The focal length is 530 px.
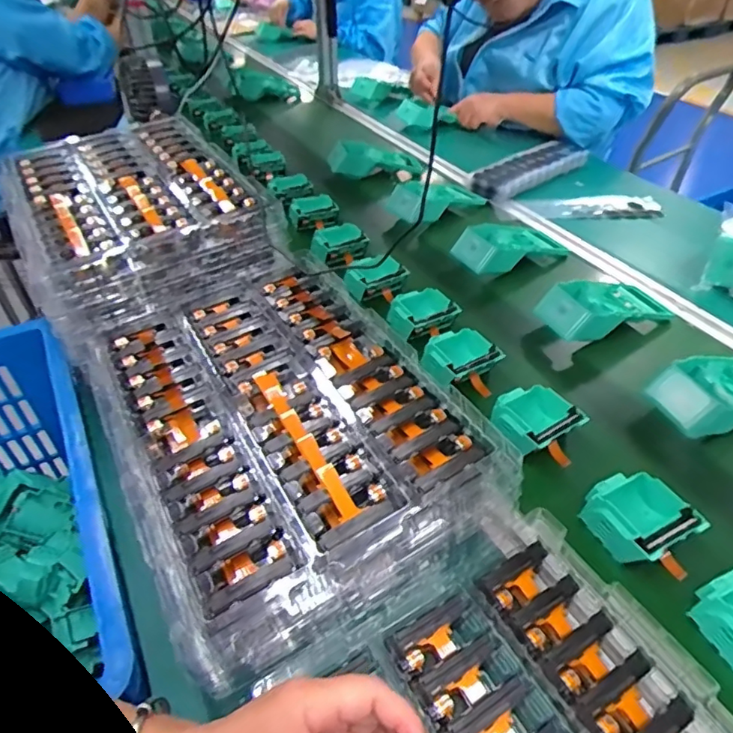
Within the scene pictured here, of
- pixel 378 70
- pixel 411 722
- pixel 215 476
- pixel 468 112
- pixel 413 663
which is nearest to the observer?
pixel 411 722

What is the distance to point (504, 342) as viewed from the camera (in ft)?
2.27

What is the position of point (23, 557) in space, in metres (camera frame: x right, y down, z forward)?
(-0.416, 0.231, 0.645)

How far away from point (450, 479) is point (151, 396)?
0.933 feet

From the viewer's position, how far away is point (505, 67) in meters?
1.24

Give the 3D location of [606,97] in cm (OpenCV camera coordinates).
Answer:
(51.6, -57.9, 114.3)

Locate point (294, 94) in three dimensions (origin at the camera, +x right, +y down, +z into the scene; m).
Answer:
(-0.200, -0.759, 1.485)

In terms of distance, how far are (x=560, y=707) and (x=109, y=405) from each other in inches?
18.03

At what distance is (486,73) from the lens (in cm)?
125.4

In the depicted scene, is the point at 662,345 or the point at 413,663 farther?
the point at 662,345

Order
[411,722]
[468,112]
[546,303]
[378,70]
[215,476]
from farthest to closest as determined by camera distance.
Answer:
[378,70], [468,112], [546,303], [215,476], [411,722]

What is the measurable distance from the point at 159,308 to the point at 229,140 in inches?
29.29

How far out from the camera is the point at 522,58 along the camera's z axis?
1.22 metres

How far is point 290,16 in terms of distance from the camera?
2035 mm

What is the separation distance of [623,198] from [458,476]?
0.81 m

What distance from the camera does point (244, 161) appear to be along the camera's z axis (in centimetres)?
109.9

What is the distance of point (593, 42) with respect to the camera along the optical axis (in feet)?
3.68

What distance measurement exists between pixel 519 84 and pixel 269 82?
0.66 metres

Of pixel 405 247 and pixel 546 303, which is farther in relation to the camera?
pixel 405 247

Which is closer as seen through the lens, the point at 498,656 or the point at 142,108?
the point at 498,656

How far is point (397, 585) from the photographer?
41.6 centimetres

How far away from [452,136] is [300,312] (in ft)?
2.96

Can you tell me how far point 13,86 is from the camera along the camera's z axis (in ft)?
4.28
